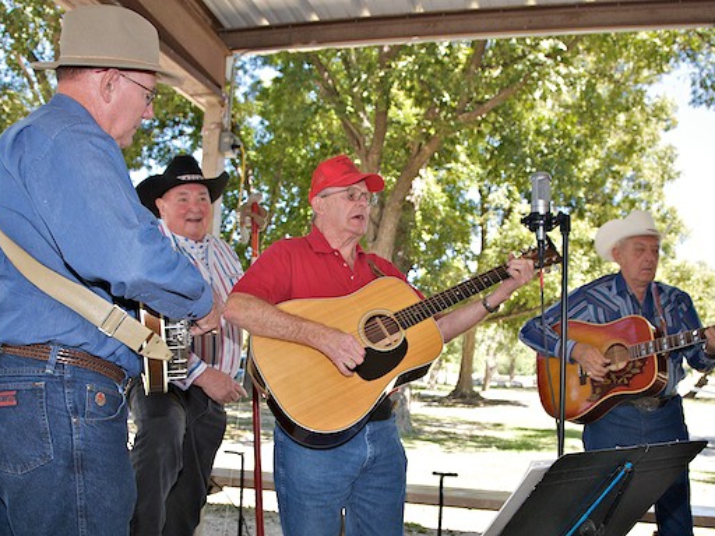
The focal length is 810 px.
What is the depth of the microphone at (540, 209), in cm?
268.4
